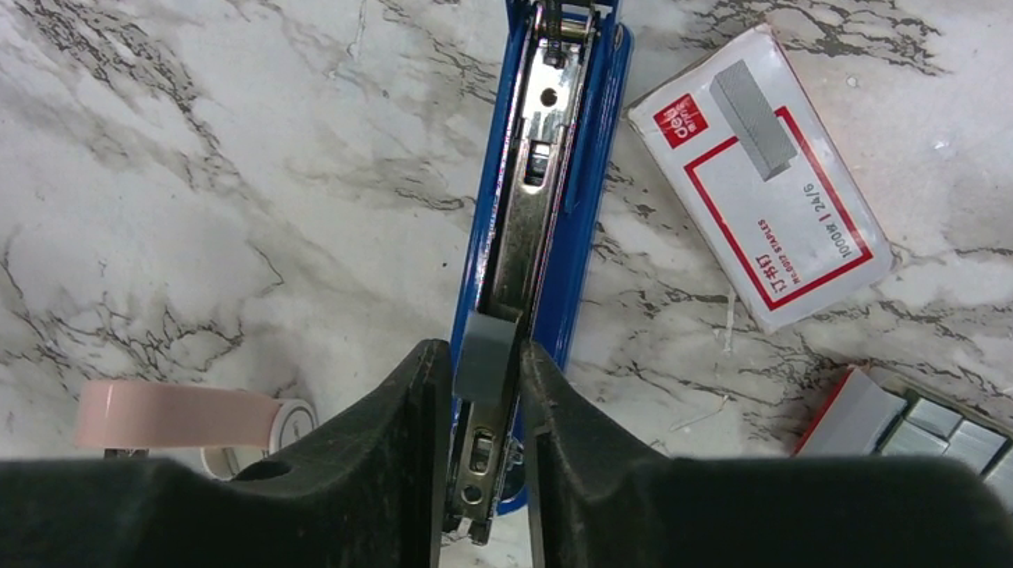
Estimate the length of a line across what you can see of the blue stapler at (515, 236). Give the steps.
True size ≈ 3.3 cm
Endpoints: (471, 231), (590, 245)
Apparent size = √((590 − 471)² + (245 − 231)²) = 120 px
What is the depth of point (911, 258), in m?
0.16
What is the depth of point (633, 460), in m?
0.07
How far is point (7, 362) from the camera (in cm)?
22.8
